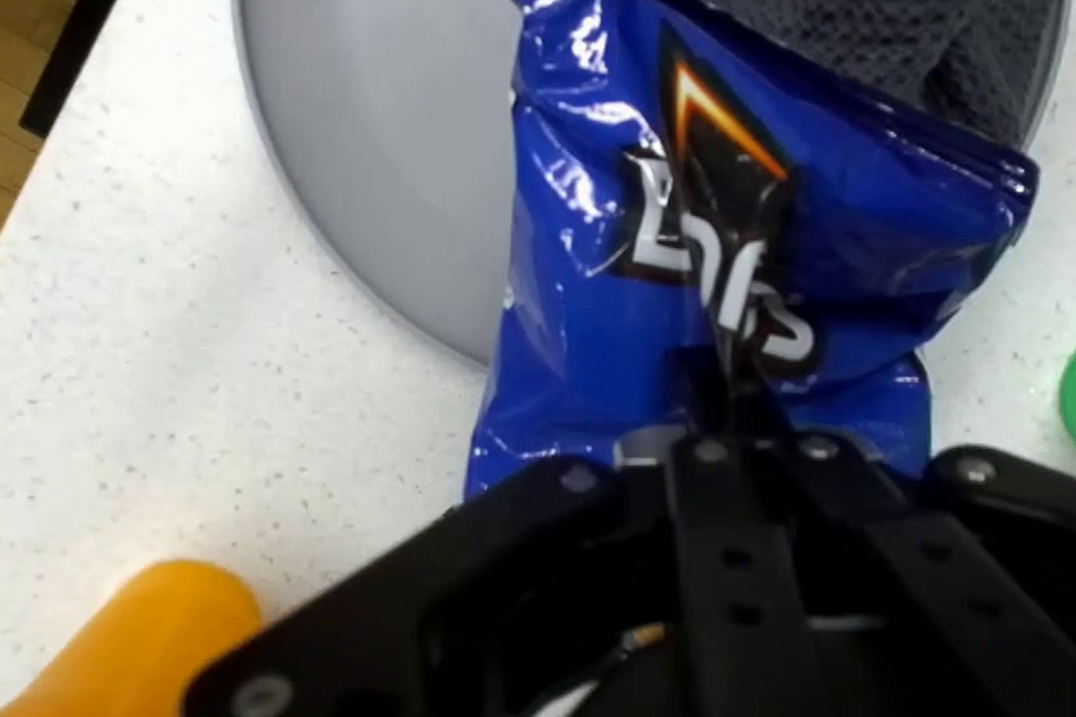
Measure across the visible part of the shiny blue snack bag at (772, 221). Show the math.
Actual size ≈ 8.2 cm
Edge pixels: (513, 217), (1022, 226)
Apparent size = √((1022 - 513)² + (226 - 217)²) = 509 px
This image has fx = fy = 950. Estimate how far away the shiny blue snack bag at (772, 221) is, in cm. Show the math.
Depth = focal length × actual size / apparent size = 950 × 8.2 / 509 = 15.3 cm
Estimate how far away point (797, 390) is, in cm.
16.2
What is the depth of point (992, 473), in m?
0.118
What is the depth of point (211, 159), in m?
0.315
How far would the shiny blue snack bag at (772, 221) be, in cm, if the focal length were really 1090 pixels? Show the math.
Depth = focal length × actual size / apparent size = 1090 × 8.2 / 509 = 17.6 cm
